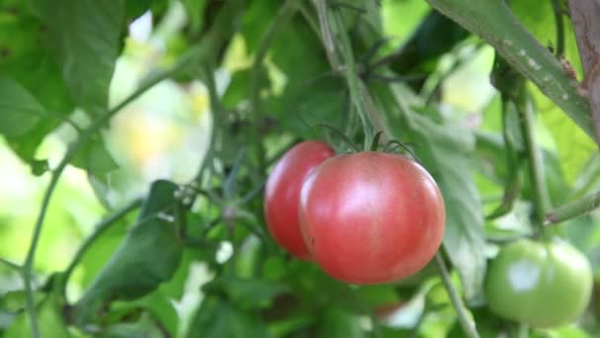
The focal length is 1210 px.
At what distance from the camera does the ripe red tomato seen at (371, 216) appear? Answer in cm. Round it. Say it as you would aloud.

fifty-six centimetres

How wide is the unripe green tomato seen at (539, 283) from the gripper's point of view? Answer in cm. Round it. Say it as you would aloud.

six centimetres

Give your best guess for how wide the ripe red tomato seen at (371, 216) is. Answer in cm. Round it. Say it as you would aloud.

seven centimetres

